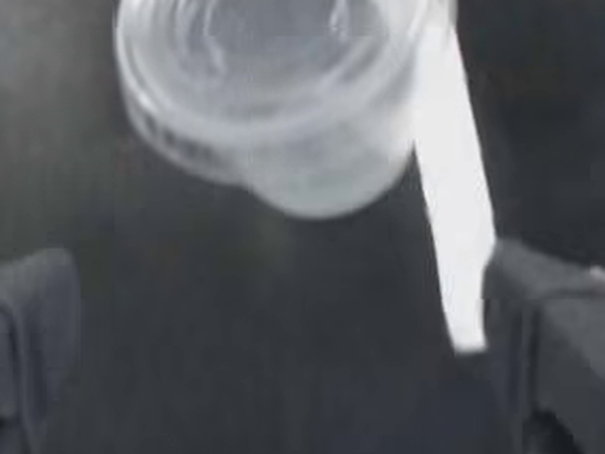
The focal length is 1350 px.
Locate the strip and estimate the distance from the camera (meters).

(429, 115), 0.205 metres

